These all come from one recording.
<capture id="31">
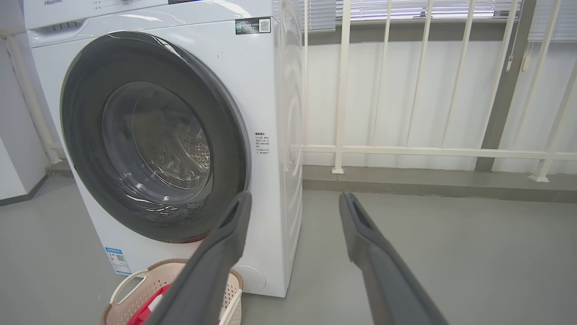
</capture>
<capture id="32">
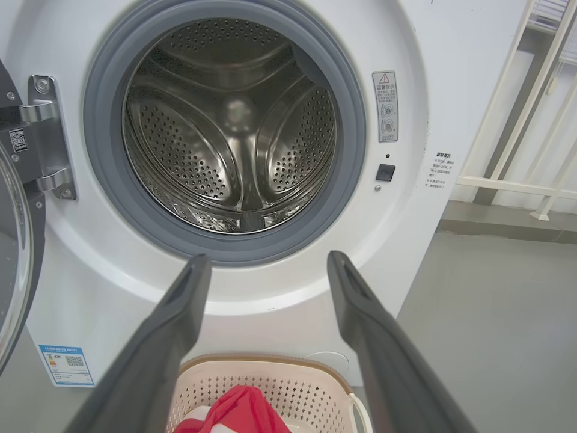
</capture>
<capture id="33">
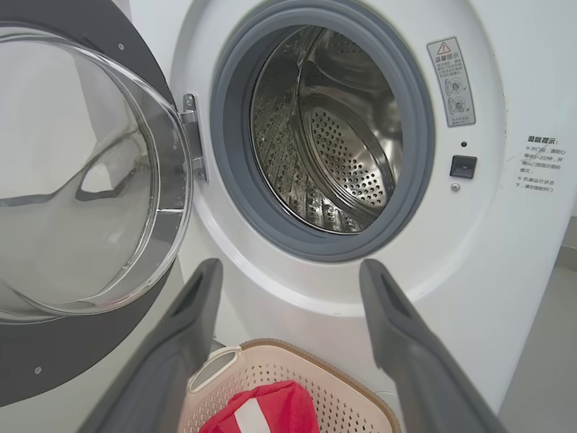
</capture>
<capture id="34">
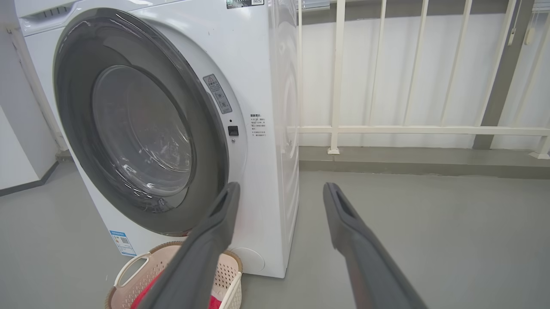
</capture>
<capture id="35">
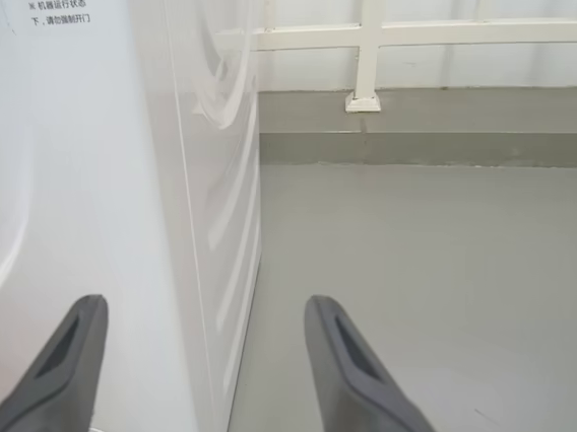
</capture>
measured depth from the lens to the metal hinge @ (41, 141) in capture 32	287 mm.
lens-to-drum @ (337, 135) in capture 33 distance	768 mm.
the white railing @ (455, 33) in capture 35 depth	1040 mm.
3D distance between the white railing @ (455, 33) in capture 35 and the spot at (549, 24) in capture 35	166 mm.
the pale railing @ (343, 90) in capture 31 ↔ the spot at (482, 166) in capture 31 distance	1021 mm.
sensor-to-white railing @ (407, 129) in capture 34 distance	1187 mm.
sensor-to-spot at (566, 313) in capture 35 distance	718 mm.
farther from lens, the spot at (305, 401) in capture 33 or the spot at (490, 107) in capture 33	The spot at (305, 401) in capture 33.
